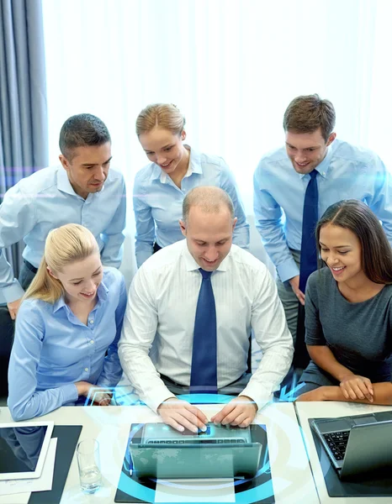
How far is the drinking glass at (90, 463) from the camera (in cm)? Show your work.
Edge pixels: (87, 439), (90, 493)
Actual size ~ 12.5 cm
Size in the image = sqrt((90 - 87)**2 + (493 - 439)**2) = 54 px
Focal length ~ 560 px
Depth = focal length * actual size / size in the image = 560 * 12.5 / 54 = 129.6 cm
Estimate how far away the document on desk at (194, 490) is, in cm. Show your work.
Edge pixels: (155, 490), (234, 490)
Actual size ~ 17.6 cm
Size in the image = 234 - 155 = 79 px
Depth = focal length * actual size / size in the image = 560 * 17.6 / 79 = 124.8 cm
